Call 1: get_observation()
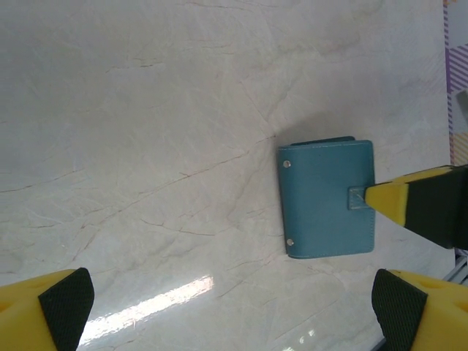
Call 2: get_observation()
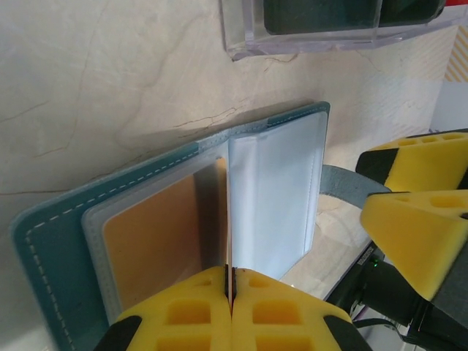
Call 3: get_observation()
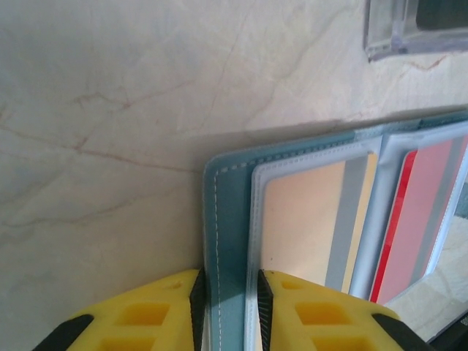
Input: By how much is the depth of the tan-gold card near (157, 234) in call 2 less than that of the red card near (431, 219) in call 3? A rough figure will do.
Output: 6 cm
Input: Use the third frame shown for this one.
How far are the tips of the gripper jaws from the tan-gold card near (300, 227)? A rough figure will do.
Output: 3 cm
